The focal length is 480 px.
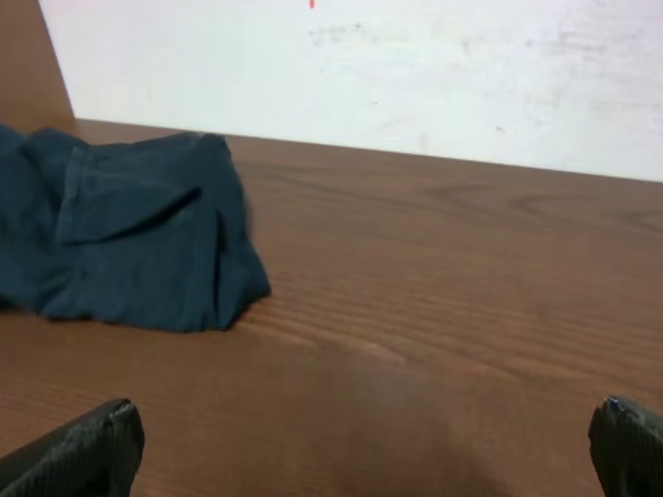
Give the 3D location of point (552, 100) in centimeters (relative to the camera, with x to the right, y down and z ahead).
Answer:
(25.1, -16.9, 52.6)

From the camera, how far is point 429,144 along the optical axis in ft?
1.937

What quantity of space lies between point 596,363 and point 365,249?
0.204 meters

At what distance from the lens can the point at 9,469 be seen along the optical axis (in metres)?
0.067

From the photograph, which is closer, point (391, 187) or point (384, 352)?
point (384, 352)

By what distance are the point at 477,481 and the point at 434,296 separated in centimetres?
15.4

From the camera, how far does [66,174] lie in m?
0.410

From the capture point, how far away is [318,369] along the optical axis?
30.9 cm

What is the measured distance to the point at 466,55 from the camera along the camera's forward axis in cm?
52.4

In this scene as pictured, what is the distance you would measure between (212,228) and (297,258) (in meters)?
0.086

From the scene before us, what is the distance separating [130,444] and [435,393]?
229mm

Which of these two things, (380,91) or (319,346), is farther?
(380,91)

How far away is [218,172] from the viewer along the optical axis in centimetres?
44.8

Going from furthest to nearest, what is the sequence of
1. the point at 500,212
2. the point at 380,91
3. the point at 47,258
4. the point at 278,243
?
the point at 380,91 → the point at 500,212 → the point at 278,243 → the point at 47,258

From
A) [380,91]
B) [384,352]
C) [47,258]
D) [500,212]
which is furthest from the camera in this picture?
[380,91]

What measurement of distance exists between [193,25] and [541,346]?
0.528 metres

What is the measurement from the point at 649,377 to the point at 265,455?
0.250m

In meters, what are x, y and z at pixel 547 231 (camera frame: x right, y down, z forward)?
(0.211, -0.017, 0.451)

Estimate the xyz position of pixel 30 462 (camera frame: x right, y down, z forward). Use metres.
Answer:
(-0.042, 0.030, 0.069)

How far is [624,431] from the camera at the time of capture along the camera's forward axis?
8.0 cm

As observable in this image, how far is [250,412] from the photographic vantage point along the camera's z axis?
282 millimetres

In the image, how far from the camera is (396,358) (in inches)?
12.47

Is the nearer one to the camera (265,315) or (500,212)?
(265,315)
